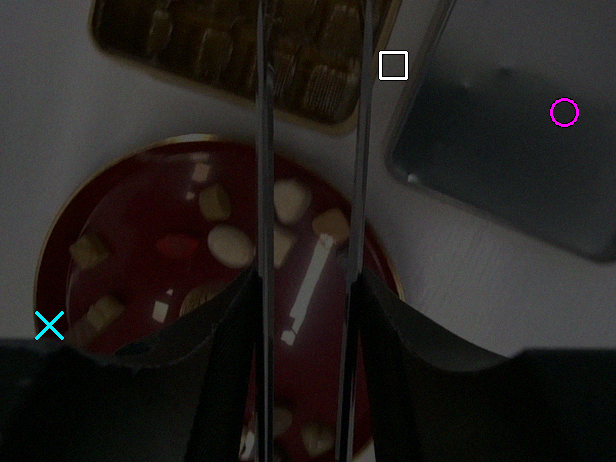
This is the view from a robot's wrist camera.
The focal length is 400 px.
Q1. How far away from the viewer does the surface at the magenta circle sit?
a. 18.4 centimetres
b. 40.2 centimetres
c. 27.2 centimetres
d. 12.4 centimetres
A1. c

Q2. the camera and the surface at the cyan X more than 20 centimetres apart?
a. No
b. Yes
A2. b

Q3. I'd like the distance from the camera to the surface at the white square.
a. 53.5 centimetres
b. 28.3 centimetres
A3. b

